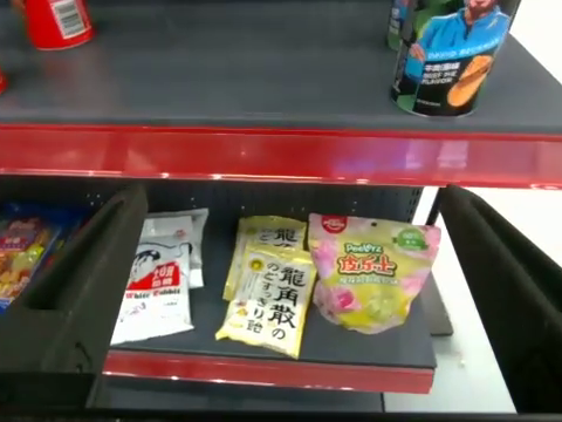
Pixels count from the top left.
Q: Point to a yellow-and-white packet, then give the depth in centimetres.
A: column 273, row 298, 64 centimetres
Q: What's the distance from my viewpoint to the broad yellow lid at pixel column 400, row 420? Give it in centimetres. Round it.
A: I don't see any broad yellow lid in this image.
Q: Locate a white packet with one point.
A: column 157, row 287
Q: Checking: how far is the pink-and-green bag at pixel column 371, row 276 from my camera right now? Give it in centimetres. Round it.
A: The camera is 56 centimetres from the pink-and-green bag at pixel column 371, row 276.
